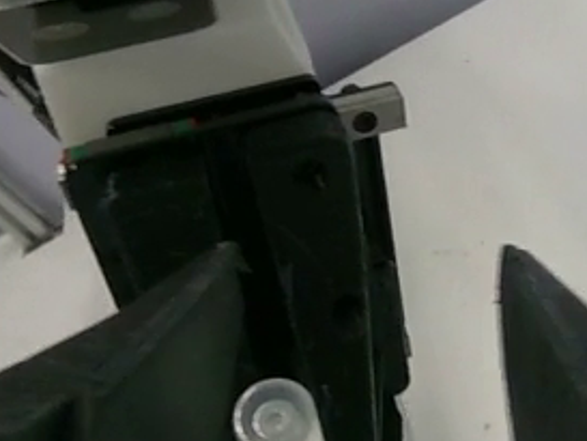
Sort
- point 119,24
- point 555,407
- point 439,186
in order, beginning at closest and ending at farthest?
point 555,407 < point 119,24 < point 439,186

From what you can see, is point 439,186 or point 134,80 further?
point 439,186

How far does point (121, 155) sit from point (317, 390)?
0.065 m

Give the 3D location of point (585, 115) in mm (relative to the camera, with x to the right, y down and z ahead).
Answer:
(218, -78, 605)

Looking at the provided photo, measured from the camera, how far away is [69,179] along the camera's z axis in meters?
0.188

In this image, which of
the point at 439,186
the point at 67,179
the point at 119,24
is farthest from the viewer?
the point at 439,186

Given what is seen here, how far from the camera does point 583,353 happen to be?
9.3 centimetres

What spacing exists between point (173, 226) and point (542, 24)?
0.591 m

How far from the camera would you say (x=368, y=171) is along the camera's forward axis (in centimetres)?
21.6

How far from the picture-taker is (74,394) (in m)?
0.086

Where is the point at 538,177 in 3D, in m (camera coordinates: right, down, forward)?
(0.176, -0.031, 0.592)

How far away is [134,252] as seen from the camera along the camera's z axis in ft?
0.599

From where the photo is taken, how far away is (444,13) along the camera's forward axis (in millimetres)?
817

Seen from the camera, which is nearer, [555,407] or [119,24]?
[555,407]

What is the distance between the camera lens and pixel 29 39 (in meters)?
0.164

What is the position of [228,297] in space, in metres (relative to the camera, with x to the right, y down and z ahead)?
(-0.010, 0.012, 0.137)

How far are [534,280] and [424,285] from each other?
47.3 centimetres

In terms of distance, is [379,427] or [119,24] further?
[379,427]

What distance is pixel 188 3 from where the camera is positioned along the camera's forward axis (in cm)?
16.5

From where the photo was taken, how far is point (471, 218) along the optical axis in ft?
1.976

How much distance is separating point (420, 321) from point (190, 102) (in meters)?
0.401

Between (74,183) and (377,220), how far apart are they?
0.255 feet

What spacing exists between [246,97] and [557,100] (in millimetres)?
491
